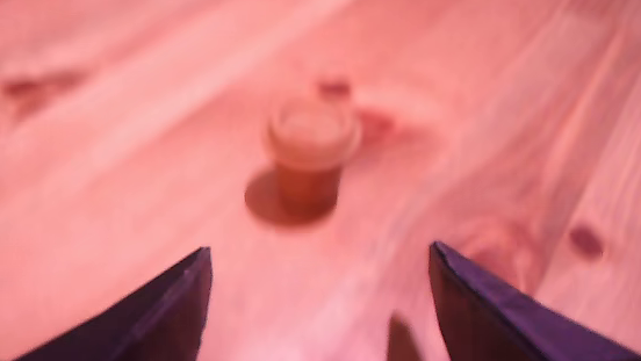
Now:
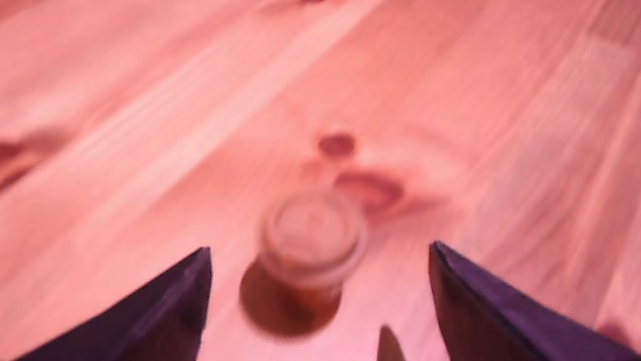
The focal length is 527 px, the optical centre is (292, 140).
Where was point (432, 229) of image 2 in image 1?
[420, 154]
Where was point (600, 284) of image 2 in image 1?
[574, 197]
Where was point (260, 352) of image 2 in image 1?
[263, 242]
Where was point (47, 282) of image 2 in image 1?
[67, 186]
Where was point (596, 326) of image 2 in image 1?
[566, 231]
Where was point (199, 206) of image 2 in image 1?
[207, 132]
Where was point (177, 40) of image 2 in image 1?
[187, 7]
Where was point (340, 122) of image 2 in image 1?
[337, 71]
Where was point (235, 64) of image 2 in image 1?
[240, 26]
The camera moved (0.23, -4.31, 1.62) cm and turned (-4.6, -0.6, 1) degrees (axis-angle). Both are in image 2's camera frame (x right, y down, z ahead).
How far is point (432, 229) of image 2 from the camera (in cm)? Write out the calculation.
Match in image 1: (420, 154)
Lens distortion: small
With the camera's turn undone = (420, 154) rotated by (4.6, 0.6, -1) degrees = (426, 109)
Parallax in y = 109 - 229 = -120 px
Pixels from centre = 109 - 140 = -31 px
Depth = (focal length * move down - pixels from centre * move ahead) / parallax = (527 * (-4.31) - (-31) * 1.62) / (-120) = (-2271.37 - (-50.22)) / (-120) = -2221.15 / (-120) = 18.5 cm
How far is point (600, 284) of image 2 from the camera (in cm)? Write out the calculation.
Match in image 1: (574, 197)
Lens distortion: small
With the camera's turn undone = (574, 197) rotated by (4.6, 0.6, -1) degrees = (580, 150)
Parallax in y = 150 - 284 = -134 px
Pixels from centre = 150 - 140 = 10 px
Depth = (focal length * move down - pixels from centre * move ahead) / parallax = (527 * (-4.31) - 10 * 1.62) / (-134) = (-2271.37 - 16.2) / (-134) = -2287.57 / (-134) = 17.1 cm
